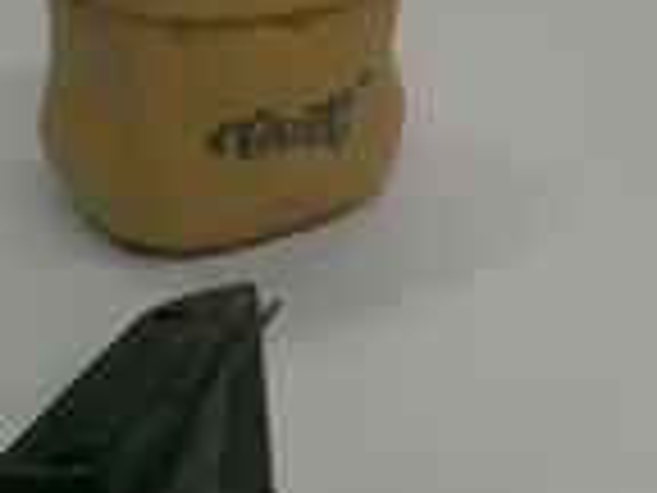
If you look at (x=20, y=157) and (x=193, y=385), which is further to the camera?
(x=20, y=157)

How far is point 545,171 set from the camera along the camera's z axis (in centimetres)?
27.0

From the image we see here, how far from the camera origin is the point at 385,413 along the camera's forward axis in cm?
20.4

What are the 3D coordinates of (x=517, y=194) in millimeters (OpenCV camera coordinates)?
(51, -14, 262)

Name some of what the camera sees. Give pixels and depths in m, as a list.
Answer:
- pot (221, 57): 0.208 m

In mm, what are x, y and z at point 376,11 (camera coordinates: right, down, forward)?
(11, -51, 221)

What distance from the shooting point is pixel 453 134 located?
0.282 metres

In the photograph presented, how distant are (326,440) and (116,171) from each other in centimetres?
7.5

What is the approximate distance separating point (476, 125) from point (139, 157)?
0.351ft

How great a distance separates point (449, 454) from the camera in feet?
0.642

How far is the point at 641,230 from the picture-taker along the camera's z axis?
25.1 centimetres

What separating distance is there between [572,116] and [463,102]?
3.3 centimetres

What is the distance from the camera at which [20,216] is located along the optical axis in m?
0.251

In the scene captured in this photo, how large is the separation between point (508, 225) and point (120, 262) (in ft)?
0.310

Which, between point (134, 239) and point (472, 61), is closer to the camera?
point (134, 239)

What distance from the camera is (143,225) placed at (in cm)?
23.1

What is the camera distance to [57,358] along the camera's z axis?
216 mm
